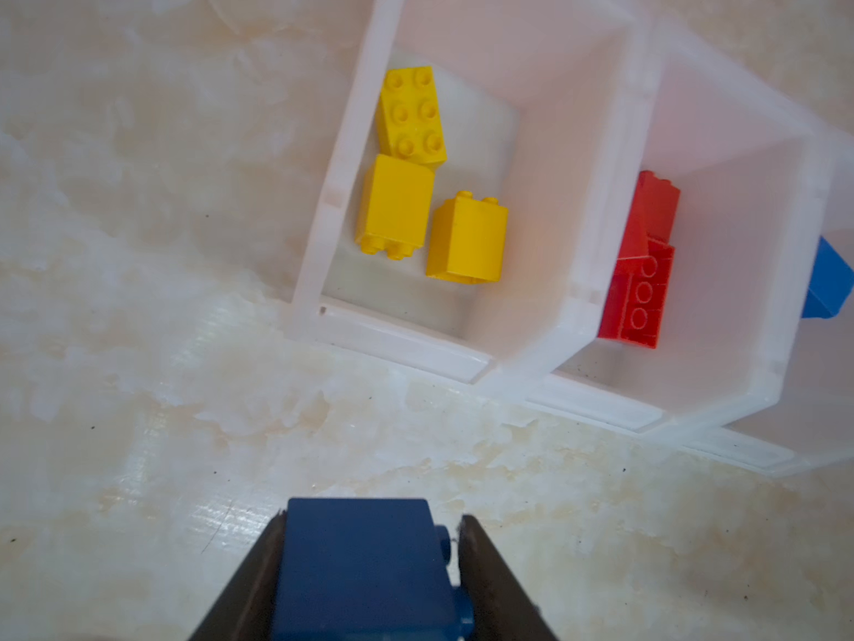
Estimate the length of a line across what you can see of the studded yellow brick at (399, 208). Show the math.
Physical size ≈ 3.5 cm
Edge pixels: (361, 202), (428, 213)
Size in the image = √((428 - 361)² + (213 - 202)²) = 68 px
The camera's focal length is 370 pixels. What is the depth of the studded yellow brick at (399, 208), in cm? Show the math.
Distance = focal length × physical size / size in the image = 370 × 3.5 / 68 = 19.0 cm
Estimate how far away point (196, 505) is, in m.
0.204
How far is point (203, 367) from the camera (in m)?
0.202
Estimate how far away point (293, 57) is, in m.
0.206
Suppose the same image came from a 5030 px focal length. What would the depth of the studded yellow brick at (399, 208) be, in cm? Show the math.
Distance = focal length × physical size / size in the image = 5030 × 3.5 / 68 = 258.9 cm
